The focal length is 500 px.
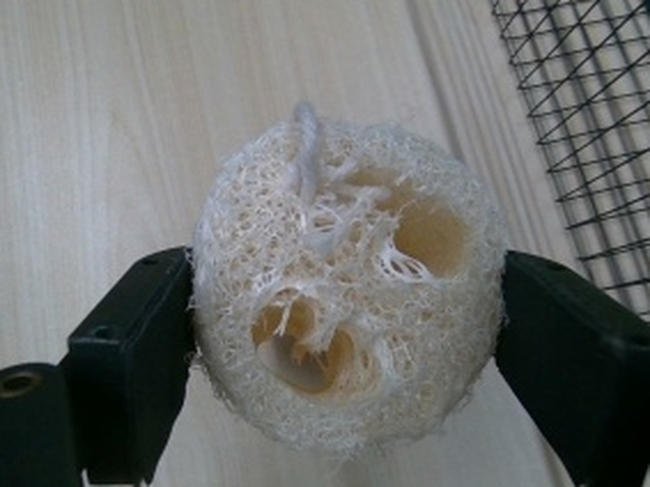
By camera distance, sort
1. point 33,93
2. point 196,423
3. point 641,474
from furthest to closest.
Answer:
point 33,93, point 196,423, point 641,474

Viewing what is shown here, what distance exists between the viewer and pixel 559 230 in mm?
215

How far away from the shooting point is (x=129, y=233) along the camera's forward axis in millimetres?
198

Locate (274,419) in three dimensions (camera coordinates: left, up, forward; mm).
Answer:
(9, -30, 86)

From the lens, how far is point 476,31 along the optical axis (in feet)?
0.763

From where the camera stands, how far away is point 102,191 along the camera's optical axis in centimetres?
20.1

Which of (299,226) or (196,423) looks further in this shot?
(196,423)

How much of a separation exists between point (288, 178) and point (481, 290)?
4.0 centimetres

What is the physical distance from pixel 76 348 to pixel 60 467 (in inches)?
0.74

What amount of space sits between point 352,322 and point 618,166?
188 millimetres

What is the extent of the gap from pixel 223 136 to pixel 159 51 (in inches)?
1.97

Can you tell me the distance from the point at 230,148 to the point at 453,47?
11.1 cm

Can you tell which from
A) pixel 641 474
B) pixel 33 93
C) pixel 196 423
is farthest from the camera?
pixel 33 93

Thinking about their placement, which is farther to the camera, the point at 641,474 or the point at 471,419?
the point at 471,419

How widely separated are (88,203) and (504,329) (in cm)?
17.0

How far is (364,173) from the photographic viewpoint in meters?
0.090

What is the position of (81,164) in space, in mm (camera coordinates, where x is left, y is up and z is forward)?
(102, 33, 202)

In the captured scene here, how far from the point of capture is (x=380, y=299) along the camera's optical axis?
86 mm

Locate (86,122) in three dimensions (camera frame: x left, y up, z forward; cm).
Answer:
(10.2, 5.1, 20.6)

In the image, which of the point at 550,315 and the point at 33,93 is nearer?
the point at 550,315

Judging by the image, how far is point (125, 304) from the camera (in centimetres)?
7.5

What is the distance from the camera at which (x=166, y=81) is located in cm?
21.4

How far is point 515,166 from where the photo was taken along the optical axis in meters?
0.220
